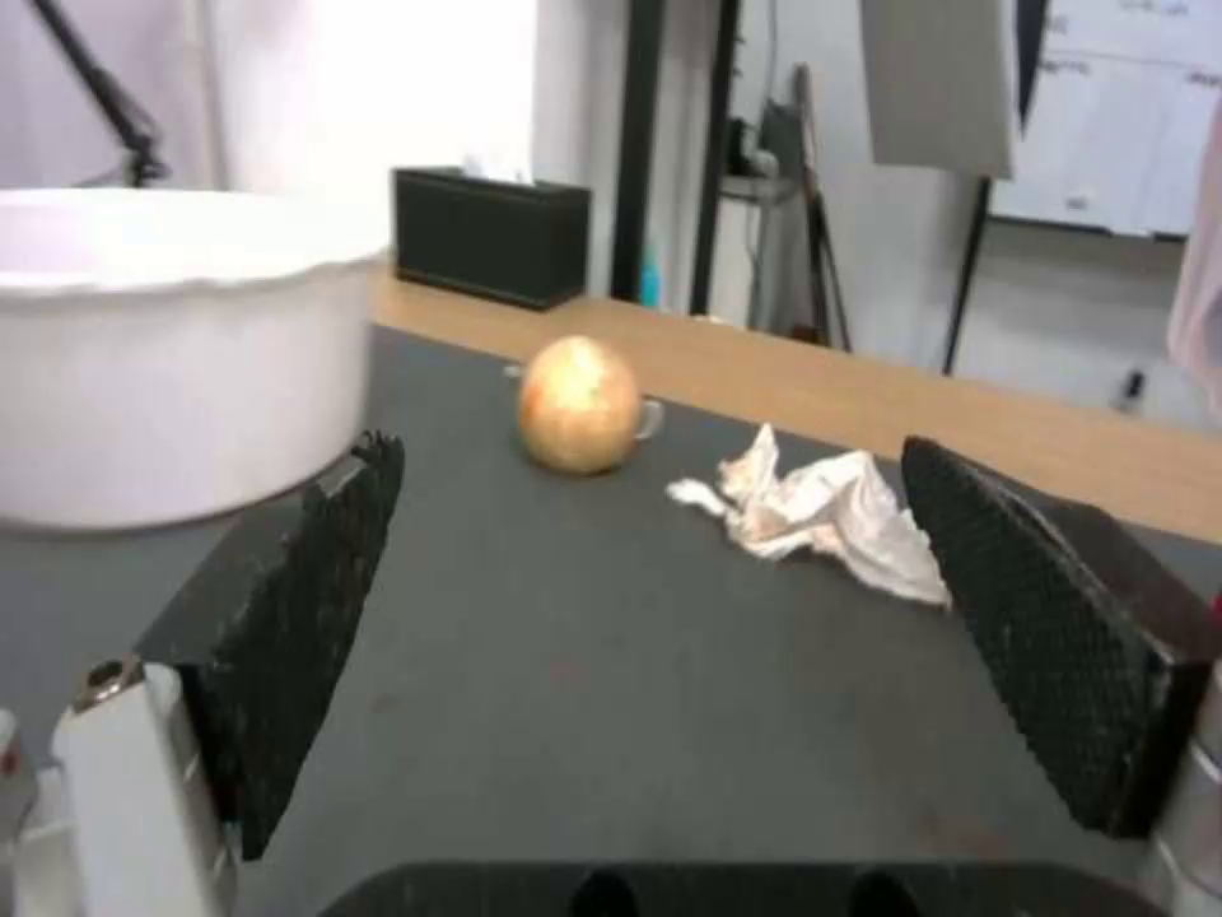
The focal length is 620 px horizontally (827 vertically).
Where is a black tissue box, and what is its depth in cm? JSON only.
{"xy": [493, 236], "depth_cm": 69.3}
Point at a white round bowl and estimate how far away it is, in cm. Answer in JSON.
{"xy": [167, 349], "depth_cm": 26.1}
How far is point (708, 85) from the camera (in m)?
1.376
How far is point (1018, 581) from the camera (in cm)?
9.3
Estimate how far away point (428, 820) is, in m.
0.196
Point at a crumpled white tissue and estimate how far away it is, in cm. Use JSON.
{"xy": [815, 511], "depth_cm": 32.8}
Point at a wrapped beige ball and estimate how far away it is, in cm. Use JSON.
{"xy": [579, 405], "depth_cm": 36.2}
